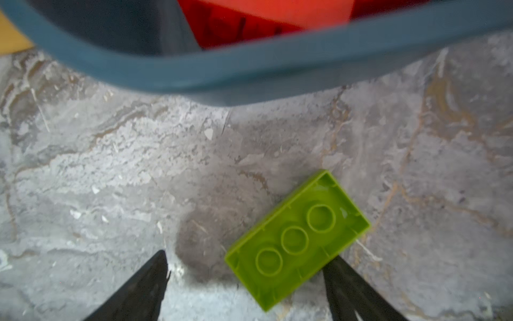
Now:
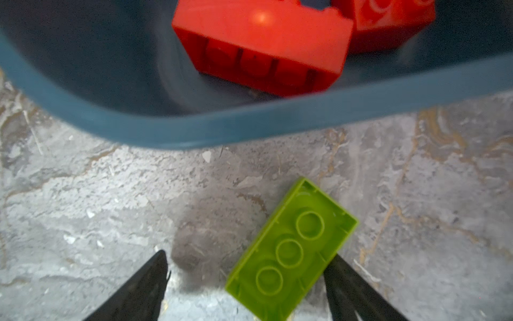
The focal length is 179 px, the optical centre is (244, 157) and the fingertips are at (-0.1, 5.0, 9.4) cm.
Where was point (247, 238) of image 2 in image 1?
[248, 216]
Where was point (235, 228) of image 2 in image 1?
[236, 206]
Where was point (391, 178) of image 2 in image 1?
[395, 156]
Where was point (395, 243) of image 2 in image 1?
[397, 222]
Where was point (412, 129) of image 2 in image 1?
[418, 106]
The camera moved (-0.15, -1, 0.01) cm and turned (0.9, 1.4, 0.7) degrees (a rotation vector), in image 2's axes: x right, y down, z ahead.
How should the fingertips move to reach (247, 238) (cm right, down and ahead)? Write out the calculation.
Same point in image 1: (248, 216)
Lens distortion: small, but non-square pixels can throw off triangulation
Estimated depth ≈ 9.9 cm
Right of the camera ≈ 0.2 cm
Down from the camera ≈ 4.2 cm
Offset = (right, down, depth) − fingertips = (0.2, 4.2, 9.9) − (-0.1, 5.0, 9.4) = (0.3, -0.8, 0.5) cm
Between the fingers? maybe
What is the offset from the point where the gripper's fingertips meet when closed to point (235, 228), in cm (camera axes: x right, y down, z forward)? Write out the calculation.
Same point in image 1: (236, 206)
Lens distortion: small
Without the rotation = (236, 206) rotated by (-0.9, -1.4, -0.7) degrees = (232, 209)
Parallax in y = 209 − 228 = -19 px
Pixels from centre = 209 − 157 = 52 px
Depth = (focal length × move down − pixels from centre × move ahead) / parallax = (179 × (-1) − 52 × 0.01) / (-19) = (-179 − 0.52) / (-19) = -179.52 / (-19) = 9.4 cm
Right of the camera ≈ -0.5 cm
Down from the camera ≈ 3.5 cm
Offset = (right, down, depth) − fingertips = (-0.5, 3.5, 9.4) − (-0.1, 5.0, 9.4) = (-0.4, -1.5, 0.0) cm
Between the fingers? maybe
